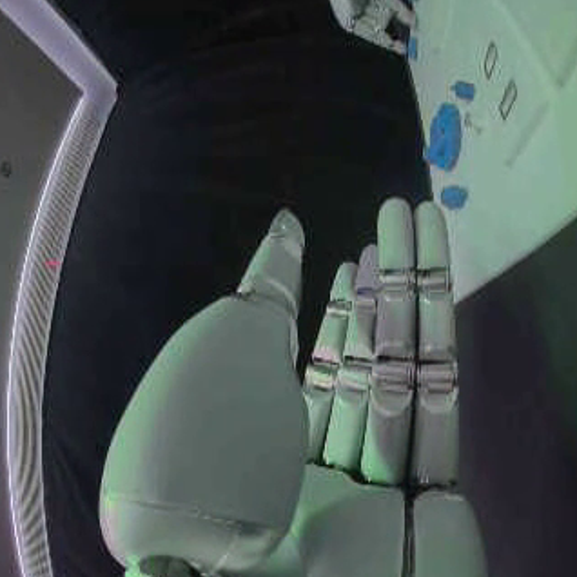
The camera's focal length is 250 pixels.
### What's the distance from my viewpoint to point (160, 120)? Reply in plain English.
It's roughly 1.167m from the lens.

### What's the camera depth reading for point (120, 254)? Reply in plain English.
Around 1.029m.

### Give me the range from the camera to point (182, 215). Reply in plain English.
It's about 0.933m away.

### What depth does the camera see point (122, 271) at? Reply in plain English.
It's about 0.998m away.

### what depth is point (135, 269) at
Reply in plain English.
Roughly 0.968m from the viewpoint.

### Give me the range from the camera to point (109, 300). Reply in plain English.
Approximately 0.988m.

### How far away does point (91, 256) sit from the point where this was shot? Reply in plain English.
The depth is 1.127m.

